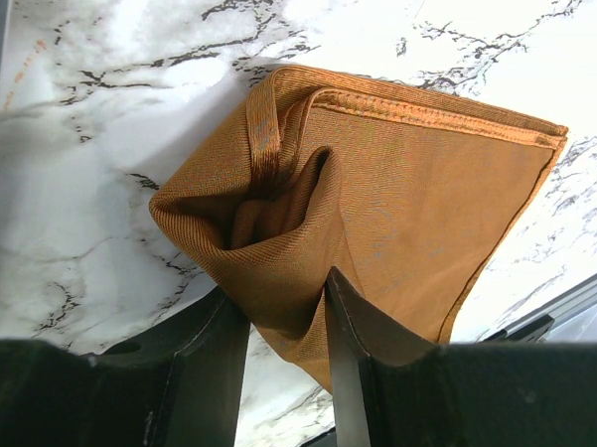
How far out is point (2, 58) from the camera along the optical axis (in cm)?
8.0

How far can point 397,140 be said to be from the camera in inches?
5.90

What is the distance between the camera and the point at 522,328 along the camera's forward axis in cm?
42.9

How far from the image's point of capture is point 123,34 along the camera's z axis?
8.8cm

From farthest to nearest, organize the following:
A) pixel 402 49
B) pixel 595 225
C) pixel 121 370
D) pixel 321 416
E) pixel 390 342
pixel 595 225
pixel 321 416
pixel 402 49
pixel 390 342
pixel 121 370

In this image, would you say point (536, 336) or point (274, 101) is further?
point (536, 336)

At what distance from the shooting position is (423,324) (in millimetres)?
270

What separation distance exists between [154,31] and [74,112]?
27mm

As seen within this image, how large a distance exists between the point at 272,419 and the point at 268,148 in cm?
19.0

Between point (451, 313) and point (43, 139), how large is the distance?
0.270 m

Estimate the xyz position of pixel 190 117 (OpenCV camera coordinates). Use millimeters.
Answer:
(-29, -29, 106)

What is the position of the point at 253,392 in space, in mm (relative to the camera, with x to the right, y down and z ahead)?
(-24, 91, 207)

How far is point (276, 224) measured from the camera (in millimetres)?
124

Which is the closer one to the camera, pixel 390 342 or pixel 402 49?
pixel 390 342

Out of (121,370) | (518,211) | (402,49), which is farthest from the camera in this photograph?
(518,211)

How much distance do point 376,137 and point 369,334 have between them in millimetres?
84

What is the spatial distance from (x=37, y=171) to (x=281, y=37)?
71 mm

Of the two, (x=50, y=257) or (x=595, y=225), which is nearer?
(x=50, y=257)

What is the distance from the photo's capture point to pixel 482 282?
0.286m

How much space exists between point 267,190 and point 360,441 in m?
0.078

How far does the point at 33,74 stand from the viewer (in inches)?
3.29

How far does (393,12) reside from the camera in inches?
4.71

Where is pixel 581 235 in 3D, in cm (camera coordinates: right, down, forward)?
(25.8, 1.1, 34.7)
